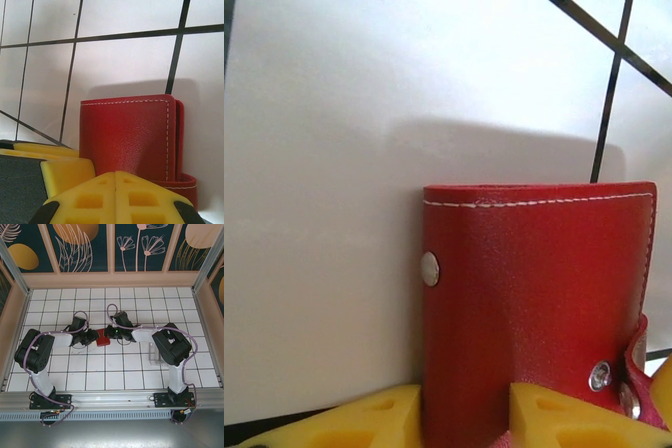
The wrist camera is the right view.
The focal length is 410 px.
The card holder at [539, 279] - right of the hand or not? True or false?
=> true
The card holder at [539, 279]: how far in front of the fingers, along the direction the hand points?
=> approx. 0.9 cm
